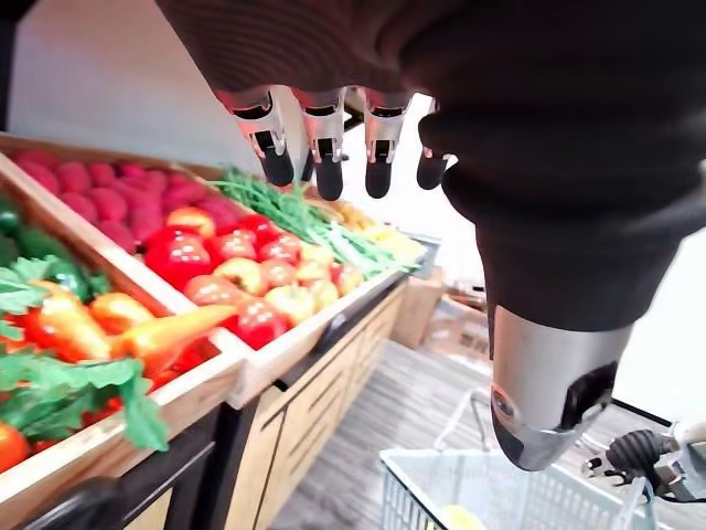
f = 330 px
1. From where this photo was taken, how far away is the tomatoes at pixel [179, 260]?
about 0.441 metres
2. What's the camera depth reading for the spot at pixel [298, 511]?
about 0.907 metres
3. please estimate depth for the spot at pixel [149, 245]
about 0.454 metres
